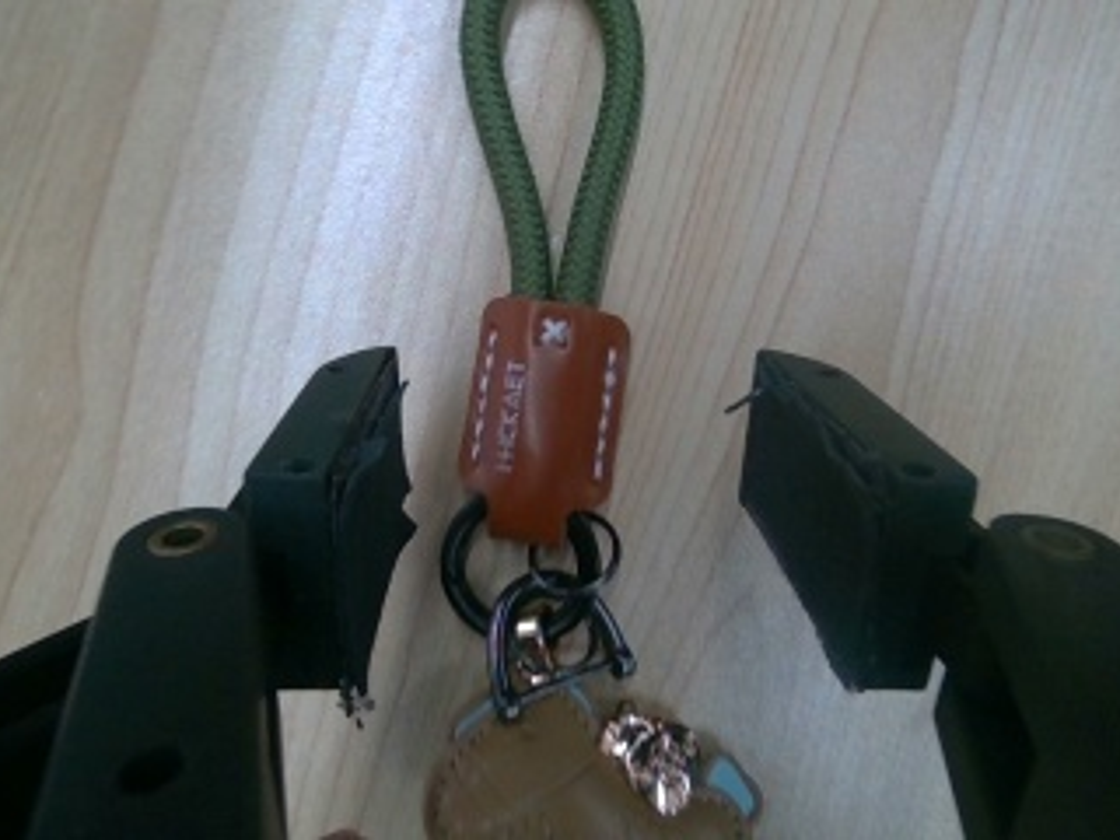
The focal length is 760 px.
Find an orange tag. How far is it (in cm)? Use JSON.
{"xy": [537, 460], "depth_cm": 12.5}
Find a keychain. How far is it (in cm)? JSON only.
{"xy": [561, 768], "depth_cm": 12.4}
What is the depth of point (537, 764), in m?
0.12
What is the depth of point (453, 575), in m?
0.13
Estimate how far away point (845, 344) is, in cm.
13.9
